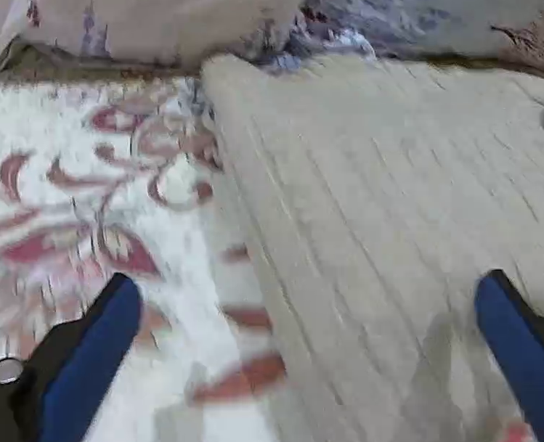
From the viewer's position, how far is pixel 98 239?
0.654 ft

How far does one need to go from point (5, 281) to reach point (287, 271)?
128 millimetres

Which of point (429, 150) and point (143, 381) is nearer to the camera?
point (143, 381)

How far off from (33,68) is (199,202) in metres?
0.17

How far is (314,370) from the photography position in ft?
0.44

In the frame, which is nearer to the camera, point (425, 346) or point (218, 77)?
point (425, 346)

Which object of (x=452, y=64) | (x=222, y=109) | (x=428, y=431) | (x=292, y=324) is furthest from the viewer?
(x=452, y=64)

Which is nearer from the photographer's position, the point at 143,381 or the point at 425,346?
the point at 425,346

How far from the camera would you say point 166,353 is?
0.17 m

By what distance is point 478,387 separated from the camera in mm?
122

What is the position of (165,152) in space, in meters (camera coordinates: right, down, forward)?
(-0.060, -0.037, 0.243)

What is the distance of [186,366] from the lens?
0.17m

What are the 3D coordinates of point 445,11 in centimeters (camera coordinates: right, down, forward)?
(13.4, -16.0, 30.0)

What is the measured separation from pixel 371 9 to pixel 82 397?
314 millimetres

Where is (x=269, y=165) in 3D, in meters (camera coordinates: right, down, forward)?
(-0.001, -0.023, 0.181)

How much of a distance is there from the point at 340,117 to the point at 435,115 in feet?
0.17

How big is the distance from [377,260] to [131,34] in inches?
8.24

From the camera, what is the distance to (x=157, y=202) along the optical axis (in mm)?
220

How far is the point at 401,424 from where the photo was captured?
0.12 metres

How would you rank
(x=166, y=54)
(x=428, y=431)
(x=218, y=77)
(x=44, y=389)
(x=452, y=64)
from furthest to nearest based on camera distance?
(x=452, y=64) → (x=166, y=54) → (x=218, y=77) → (x=428, y=431) → (x=44, y=389)

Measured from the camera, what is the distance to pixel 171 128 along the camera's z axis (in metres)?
0.26

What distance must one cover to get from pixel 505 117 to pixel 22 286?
10.24 inches

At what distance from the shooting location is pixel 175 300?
7.32 inches
